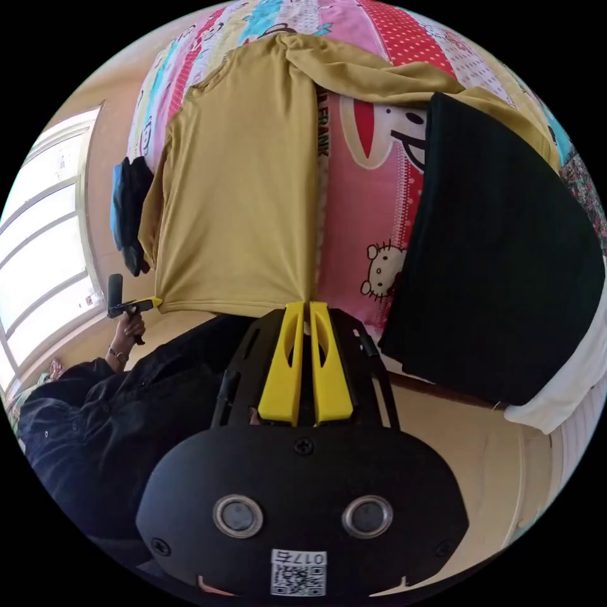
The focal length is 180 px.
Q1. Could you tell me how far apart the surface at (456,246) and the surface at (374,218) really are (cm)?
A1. 11

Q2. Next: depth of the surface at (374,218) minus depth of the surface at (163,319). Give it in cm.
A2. -107

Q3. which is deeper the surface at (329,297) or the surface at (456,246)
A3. surface at (329,297)

